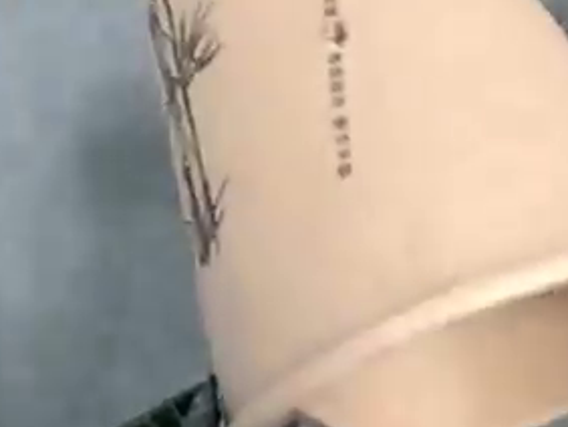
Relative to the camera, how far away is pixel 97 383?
0.905 feet

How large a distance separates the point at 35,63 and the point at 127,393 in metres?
0.114

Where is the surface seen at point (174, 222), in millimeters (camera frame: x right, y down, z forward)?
(-33, 3, 274)

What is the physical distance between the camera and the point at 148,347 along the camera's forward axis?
271 millimetres

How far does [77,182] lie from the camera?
11.41 inches

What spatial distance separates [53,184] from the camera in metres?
0.293

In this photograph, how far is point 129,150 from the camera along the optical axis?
28.4cm

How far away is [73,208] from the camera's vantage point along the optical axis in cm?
28.9

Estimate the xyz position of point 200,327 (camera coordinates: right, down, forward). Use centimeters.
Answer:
(-2.5, 3.4, 26.6)

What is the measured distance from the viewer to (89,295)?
0.282 m

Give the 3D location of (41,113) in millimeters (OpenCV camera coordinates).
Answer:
(-80, -33, 299)

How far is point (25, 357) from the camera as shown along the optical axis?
0.943 feet

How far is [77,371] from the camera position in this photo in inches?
11.00
